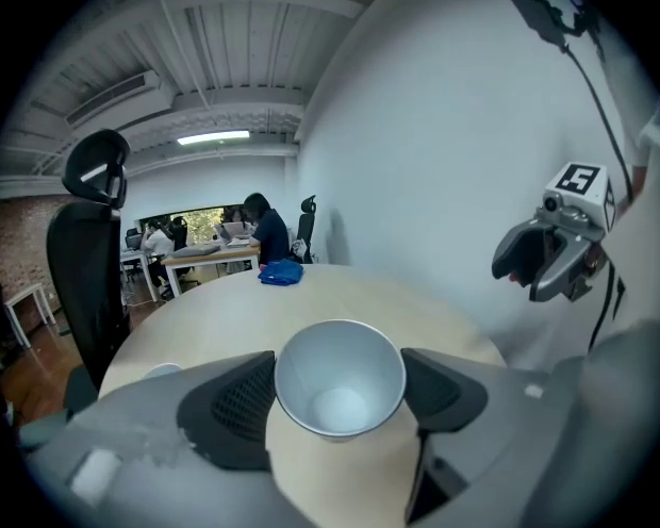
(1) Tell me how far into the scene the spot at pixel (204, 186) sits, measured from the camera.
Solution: About 2838 millimeters
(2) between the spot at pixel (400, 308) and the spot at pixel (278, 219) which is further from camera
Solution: The spot at pixel (278, 219)
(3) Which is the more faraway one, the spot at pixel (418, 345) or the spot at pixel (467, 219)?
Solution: The spot at pixel (467, 219)
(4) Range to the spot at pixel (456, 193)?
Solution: About 469 millimeters
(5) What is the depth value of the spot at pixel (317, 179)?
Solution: About 1888 millimeters
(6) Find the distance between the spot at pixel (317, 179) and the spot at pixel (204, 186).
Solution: About 2830 millimeters
